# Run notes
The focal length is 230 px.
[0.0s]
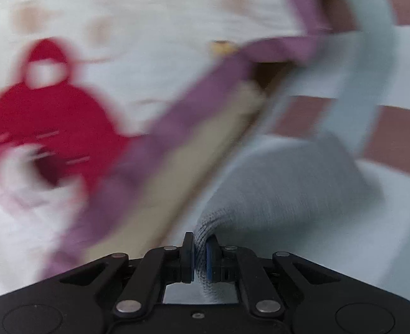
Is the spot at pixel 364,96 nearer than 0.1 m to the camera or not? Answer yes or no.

No.

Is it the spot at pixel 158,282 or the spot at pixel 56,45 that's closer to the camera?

spot at pixel 158,282

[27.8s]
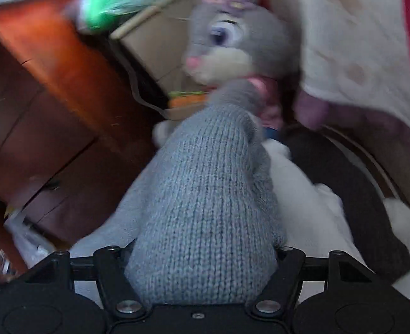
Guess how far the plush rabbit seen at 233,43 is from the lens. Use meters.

0.361

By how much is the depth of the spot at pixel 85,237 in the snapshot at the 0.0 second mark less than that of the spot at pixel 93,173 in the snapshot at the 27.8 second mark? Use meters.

0.160

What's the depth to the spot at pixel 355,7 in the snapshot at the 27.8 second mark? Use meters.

0.185

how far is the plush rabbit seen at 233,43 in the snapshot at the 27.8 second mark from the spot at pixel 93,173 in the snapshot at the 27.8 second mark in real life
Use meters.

0.352

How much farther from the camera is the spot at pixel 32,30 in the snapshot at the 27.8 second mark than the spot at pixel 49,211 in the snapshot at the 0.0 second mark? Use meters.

0.041

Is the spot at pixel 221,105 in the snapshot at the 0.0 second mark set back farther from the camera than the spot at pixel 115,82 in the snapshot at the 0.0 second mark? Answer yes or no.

Yes.

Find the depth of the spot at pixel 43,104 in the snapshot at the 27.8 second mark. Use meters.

0.306

